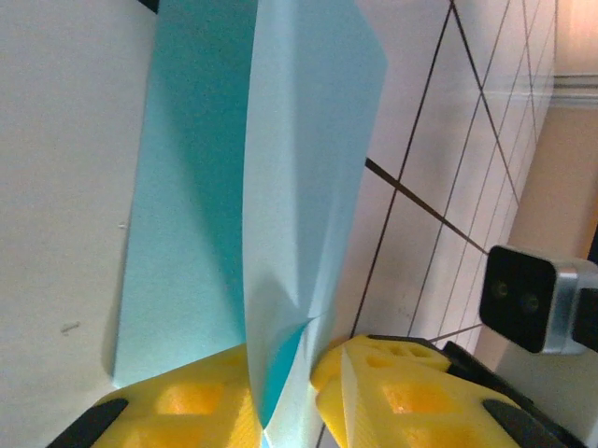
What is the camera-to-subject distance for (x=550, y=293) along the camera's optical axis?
5.87 inches

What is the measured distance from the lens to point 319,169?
0.131 meters

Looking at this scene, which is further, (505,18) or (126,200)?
(505,18)

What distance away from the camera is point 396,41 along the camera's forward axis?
0.509ft

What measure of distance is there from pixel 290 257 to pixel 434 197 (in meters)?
0.153

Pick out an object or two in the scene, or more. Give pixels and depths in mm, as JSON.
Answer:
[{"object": "paper", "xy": [299, 168], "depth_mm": 121}]

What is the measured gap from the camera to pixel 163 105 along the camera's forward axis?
8.1 centimetres

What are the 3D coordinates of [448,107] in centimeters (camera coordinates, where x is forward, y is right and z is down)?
(22.3, 9.2, -7.2)

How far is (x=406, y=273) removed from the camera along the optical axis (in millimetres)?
237

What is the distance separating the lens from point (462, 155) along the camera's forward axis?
0.271 metres

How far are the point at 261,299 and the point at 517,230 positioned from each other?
0.650 meters

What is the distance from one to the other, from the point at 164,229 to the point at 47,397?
0.042 metres

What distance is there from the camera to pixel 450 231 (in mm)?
298

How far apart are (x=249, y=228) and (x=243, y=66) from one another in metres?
0.044

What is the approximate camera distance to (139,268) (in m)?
0.086

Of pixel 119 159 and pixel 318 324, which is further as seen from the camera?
pixel 318 324

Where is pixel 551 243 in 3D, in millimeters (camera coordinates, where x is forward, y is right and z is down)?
(608, 422, 28)
